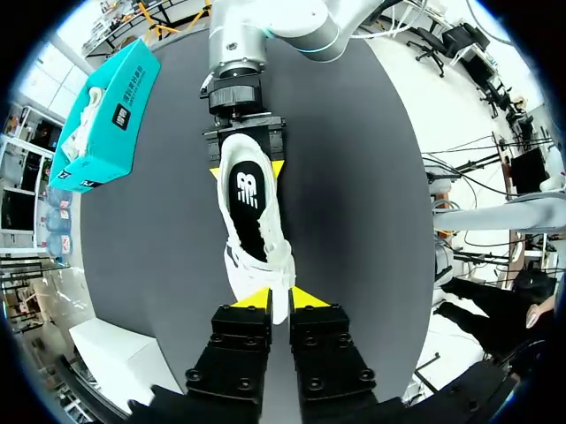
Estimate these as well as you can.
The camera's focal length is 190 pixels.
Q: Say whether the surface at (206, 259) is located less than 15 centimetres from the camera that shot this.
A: nope
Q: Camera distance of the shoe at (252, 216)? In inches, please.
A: I'd estimate 11.4 inches.
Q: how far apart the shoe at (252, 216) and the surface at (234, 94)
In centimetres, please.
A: Looks like 18.1 centimetres.
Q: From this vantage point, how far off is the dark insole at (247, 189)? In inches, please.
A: 11.5 inches or so.
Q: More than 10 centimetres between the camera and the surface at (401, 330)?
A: yep
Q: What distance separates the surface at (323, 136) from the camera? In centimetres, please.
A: I'd say 33.5 centimetres.
